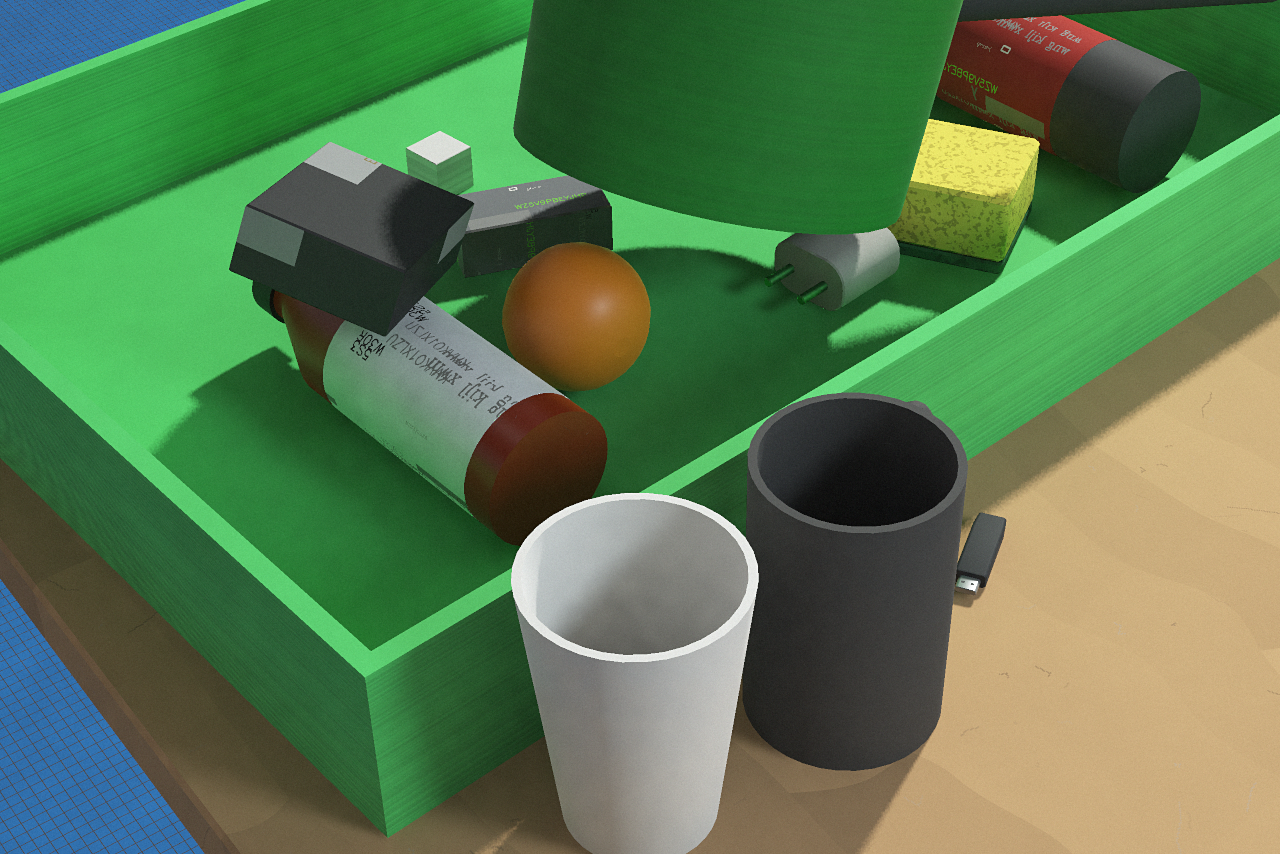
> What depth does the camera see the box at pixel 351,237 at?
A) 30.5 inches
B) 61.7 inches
A
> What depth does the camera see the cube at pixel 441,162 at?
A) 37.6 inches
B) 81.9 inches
A
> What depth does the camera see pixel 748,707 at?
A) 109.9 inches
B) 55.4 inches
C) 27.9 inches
C
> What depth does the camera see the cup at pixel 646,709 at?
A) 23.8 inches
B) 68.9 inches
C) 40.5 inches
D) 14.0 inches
A
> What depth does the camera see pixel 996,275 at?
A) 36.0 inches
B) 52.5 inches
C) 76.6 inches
A
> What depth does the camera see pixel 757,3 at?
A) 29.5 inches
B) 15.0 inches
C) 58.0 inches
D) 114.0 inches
A
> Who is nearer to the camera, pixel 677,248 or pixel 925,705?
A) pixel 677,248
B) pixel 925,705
B
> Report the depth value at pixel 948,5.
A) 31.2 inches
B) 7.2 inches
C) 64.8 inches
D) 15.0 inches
A
